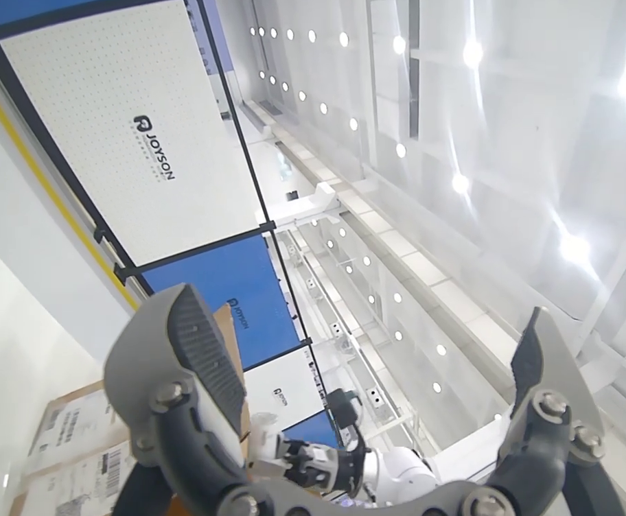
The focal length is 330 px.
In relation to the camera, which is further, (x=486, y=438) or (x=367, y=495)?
(x=486, y=438)

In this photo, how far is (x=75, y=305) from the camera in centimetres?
195.0

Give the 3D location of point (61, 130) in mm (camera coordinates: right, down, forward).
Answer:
(-1449, -733, 2118)

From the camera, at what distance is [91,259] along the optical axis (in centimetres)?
232.3

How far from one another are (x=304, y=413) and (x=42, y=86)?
4.064m

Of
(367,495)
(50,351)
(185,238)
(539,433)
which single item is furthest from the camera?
(185,238)

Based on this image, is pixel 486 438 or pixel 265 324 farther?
pixel 486 438

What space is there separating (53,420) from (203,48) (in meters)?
2.261

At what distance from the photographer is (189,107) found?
225.1 cm

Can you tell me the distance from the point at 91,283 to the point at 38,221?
44.9 cm

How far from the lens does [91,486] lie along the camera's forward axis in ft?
1.080

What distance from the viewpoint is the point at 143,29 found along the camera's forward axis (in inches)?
78.66

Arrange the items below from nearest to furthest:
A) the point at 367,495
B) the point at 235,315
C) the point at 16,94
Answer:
the point at 367,495 → the point at 16,94 → the point at 235,315

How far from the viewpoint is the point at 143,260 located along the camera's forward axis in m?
2.641

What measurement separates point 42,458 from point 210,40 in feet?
7.647

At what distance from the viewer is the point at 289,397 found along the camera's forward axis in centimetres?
409.6

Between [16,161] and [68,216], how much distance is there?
408 millimetres

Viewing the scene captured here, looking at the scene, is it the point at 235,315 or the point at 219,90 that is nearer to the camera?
the point at 219,90

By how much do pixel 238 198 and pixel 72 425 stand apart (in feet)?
7.653

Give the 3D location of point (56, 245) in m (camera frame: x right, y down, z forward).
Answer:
(-1.425, -0.063, 2.006)

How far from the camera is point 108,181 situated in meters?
2.317

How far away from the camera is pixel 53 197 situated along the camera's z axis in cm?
216.3

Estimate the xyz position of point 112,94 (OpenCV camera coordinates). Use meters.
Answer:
(-1.148, -0.937, 2.108)
